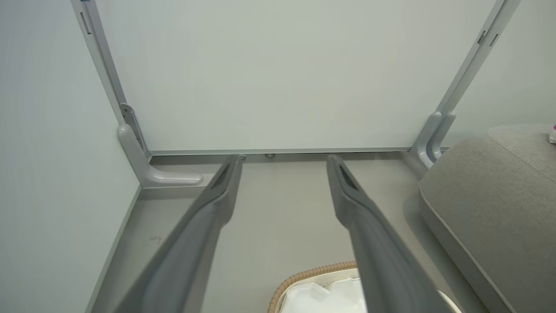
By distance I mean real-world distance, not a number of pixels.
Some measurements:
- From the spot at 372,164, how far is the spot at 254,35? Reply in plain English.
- The spot at 372,164 and the spot at 254,35 are 62.3 centimeters apart.
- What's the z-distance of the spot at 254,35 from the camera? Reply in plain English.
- The estimated depth of the spot at 254,35 from the camera is 47.6 centimeters.
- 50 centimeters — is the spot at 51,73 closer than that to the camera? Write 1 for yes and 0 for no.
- 1
